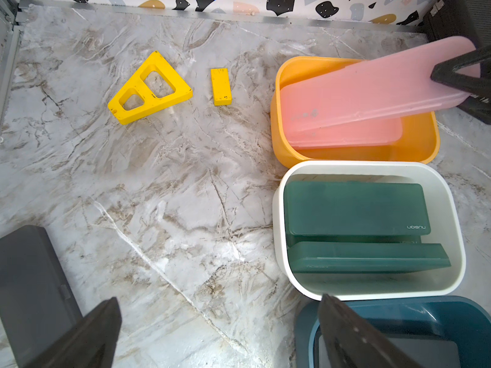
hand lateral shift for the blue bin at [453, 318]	Right by 13 in.
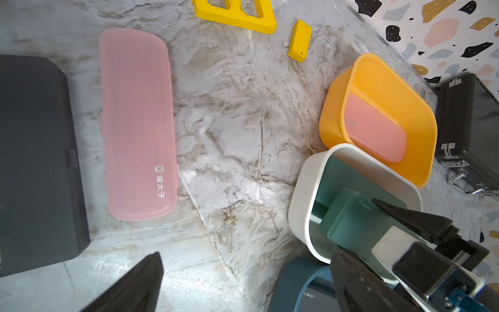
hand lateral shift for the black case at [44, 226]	Left by 8 in.
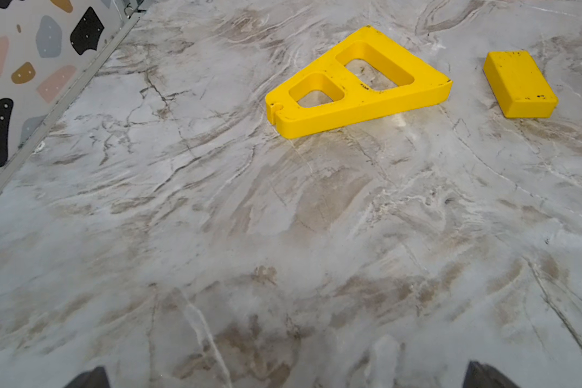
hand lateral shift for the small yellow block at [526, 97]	Right by 6 in.
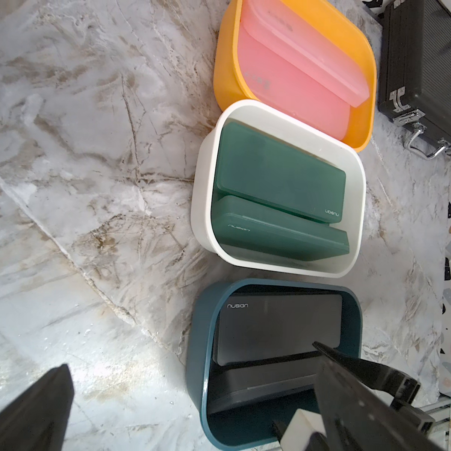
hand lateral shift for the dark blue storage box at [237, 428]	Right by 2 in.
